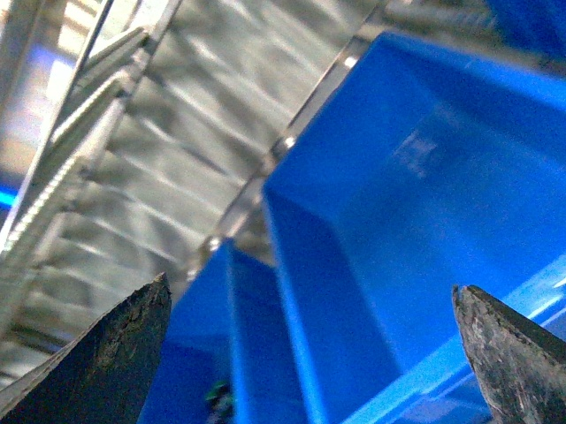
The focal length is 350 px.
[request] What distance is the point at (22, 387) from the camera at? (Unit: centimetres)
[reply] Around 6 cm.
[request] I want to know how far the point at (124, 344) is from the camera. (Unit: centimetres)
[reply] Roughly 8 cm from the viewpoint.
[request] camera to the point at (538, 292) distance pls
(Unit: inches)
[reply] Approximately 8 in.
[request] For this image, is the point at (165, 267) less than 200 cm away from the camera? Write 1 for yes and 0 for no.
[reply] 1
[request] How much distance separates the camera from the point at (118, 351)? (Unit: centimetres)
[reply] Around 7 cm.
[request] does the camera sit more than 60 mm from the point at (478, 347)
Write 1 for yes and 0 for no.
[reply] 1
